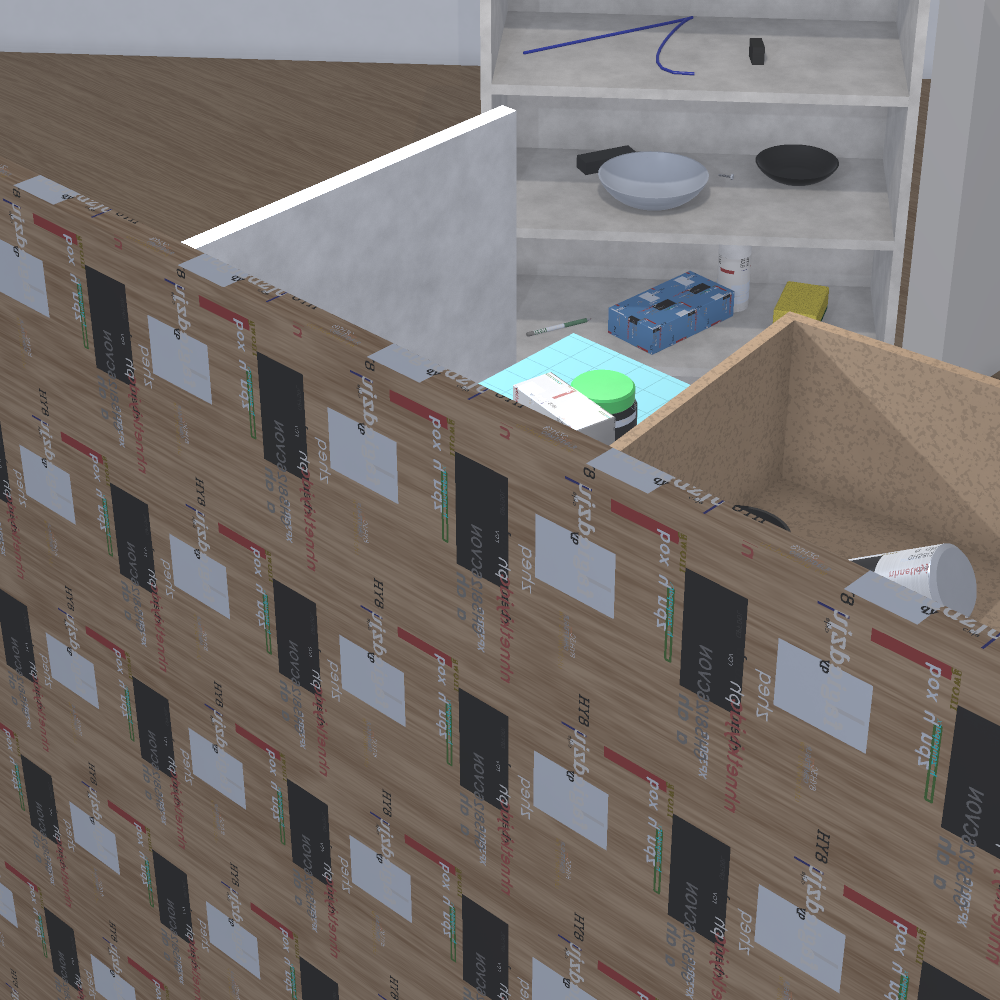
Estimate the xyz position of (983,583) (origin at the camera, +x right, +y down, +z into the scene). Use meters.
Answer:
(0.421, 0.073, 1.965)

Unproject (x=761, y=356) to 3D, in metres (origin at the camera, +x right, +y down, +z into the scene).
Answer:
(0.230, -0.126, 1.987)

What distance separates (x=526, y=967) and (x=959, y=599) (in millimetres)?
638

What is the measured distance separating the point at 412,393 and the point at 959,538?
96.2 cm

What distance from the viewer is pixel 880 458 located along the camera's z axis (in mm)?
2028

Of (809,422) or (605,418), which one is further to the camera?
(809,422)

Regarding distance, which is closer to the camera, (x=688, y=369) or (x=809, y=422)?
(x=809, y=422)

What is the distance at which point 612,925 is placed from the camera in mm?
1240

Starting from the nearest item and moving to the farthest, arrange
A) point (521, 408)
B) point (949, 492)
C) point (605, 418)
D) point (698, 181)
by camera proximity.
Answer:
point (521, 408) → point (605, 418) → point (949, 492) → point (698, 181)

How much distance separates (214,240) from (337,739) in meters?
0.800

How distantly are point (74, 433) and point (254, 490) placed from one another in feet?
0.586

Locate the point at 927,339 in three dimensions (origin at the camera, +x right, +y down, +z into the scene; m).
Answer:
(0.744, -0.279, 3.928)

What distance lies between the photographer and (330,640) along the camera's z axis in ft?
4.339

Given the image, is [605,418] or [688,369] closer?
[605,418]

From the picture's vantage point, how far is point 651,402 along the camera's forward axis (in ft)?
7.319

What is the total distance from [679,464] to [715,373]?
3.35 inches

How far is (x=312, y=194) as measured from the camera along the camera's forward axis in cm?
212.8

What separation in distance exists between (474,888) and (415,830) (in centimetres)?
5.1

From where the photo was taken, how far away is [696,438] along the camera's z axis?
6.355 feet

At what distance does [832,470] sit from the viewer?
2068mm

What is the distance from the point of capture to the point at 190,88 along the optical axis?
522.0 cm

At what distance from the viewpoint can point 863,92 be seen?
335.1cm

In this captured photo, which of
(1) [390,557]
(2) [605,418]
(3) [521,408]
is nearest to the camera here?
(3) [521,408]
